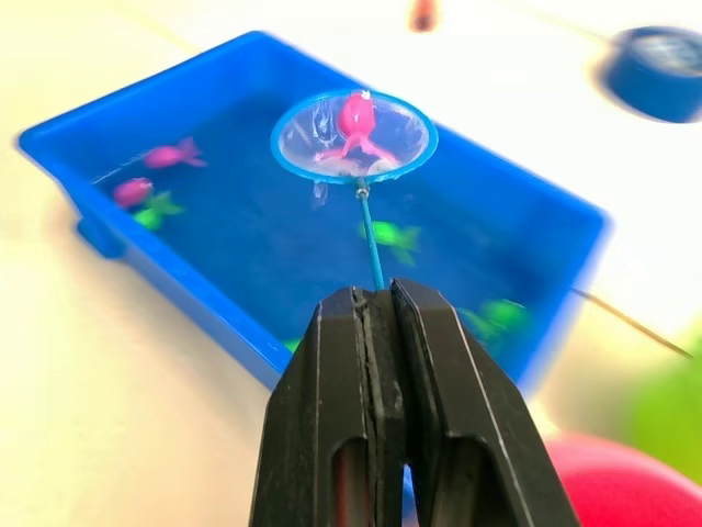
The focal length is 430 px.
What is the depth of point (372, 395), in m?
0.06
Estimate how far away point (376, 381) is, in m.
0.06
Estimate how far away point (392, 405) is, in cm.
6.1
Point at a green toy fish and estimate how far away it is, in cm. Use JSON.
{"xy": [400, 240], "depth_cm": 28.4}
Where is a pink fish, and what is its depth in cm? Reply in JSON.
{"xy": [165, 156], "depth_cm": 29.9}
